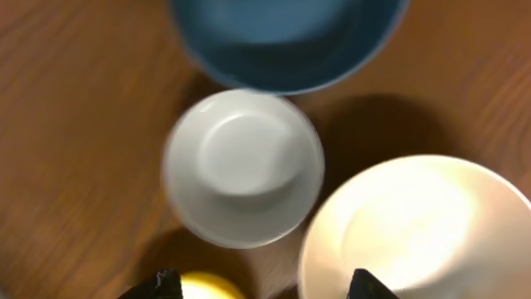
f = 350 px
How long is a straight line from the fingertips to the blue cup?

25.3 centimeters

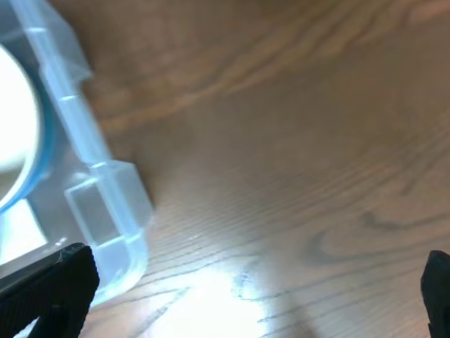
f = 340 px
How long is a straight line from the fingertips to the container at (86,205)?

31.5 centimeters

